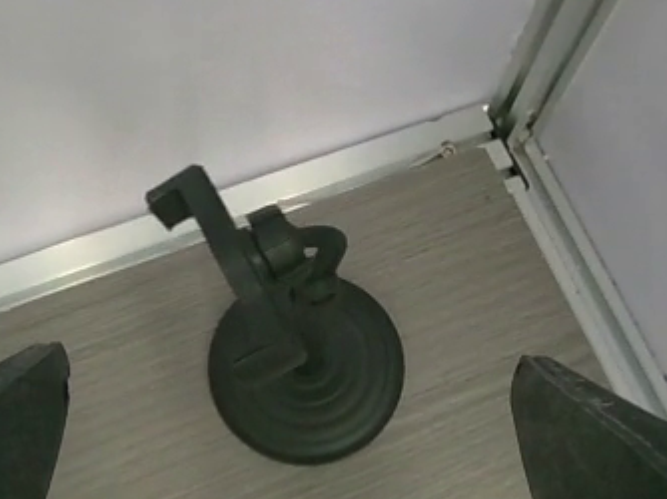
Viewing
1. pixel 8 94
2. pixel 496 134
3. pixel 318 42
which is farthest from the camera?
pixel 496 134

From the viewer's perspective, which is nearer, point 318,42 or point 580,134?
point 318,42

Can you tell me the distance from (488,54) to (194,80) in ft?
0.646

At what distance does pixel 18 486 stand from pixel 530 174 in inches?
18.29

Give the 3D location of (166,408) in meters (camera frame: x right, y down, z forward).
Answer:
(-0.095, 0.091, 0.440)

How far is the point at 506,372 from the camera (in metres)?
0.459

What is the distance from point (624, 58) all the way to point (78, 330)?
13.54 inches

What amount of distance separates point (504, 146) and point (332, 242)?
0.289 m

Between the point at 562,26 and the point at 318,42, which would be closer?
the point at 318,42

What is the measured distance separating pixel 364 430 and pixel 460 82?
234mm

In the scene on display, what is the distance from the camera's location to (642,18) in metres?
0.411

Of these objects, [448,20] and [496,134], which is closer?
[448,20]

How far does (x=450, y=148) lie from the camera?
529 mm

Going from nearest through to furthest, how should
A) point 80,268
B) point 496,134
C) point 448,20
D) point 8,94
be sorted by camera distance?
point 8,94, point 448,20, point 80,268, point 496,134

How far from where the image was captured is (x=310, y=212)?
0.490 m

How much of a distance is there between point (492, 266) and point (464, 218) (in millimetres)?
35

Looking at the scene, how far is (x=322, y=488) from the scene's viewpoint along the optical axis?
0.428 meters

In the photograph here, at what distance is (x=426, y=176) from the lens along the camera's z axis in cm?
50.4

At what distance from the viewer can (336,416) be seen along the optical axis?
42.8 cm

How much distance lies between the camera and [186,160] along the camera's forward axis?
0.470 meters

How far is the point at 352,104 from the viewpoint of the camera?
486 millimetres

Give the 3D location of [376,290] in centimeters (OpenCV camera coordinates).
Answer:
(2.6, 2.5, 47.3)

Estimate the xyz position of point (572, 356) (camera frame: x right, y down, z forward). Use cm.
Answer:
(14.0, 6.3, 46.5)
